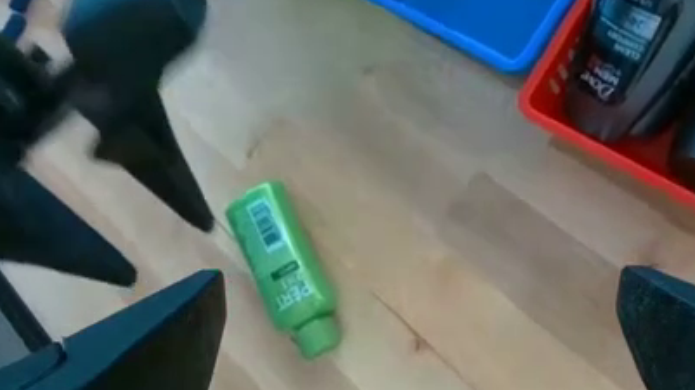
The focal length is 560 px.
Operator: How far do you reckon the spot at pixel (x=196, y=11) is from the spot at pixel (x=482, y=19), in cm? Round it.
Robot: Approximately 15 centimetres
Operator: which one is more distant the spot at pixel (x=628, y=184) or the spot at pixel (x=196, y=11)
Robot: The spot at pixel (x=628, y=184)
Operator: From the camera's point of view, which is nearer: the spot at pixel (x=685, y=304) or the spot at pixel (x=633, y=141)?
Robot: The spot at pixel (x=685, y=304)
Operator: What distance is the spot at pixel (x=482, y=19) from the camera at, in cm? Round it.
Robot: Approximately 30 centimetres
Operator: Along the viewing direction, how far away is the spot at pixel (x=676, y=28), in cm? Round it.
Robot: Approximately 20 centimetres
